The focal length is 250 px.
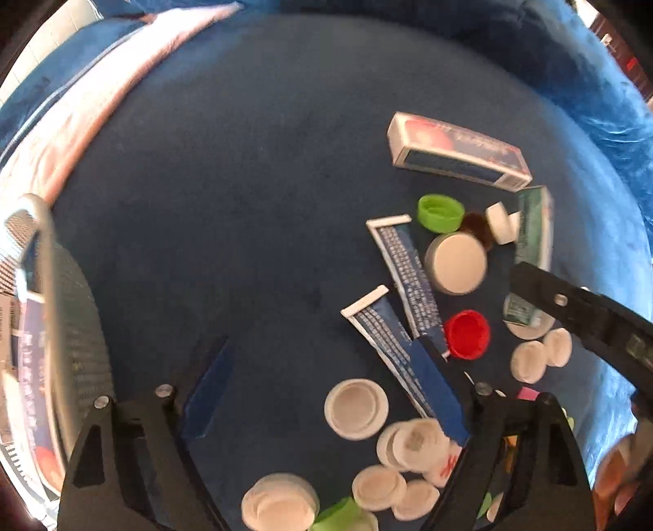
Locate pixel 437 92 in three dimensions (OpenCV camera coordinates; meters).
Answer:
(0.122, -0.196, 0.201)

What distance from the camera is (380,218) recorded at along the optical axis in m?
0.154

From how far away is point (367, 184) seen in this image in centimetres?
16.0

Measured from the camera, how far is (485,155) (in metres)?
0.150

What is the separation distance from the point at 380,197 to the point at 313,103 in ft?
0.364

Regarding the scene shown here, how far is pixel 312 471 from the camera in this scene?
0.358ft

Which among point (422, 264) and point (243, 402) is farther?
point (422, 264)

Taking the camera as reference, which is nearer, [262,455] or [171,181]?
[262,455]

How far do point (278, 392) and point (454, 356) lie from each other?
10.3 cm

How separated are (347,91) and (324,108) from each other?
0.038 metres

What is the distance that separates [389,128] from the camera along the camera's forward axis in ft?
0.551

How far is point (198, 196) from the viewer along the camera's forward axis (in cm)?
15.2

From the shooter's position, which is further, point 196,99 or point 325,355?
point 196,99

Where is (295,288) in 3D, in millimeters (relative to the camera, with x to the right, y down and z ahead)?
(-17, 9, 139)

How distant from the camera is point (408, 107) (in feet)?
0.618

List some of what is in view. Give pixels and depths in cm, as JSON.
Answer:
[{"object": "blue cushion", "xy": [245, 184], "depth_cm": 15.6}]

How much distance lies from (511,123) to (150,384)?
427 mm

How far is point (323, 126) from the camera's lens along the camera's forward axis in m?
0.174
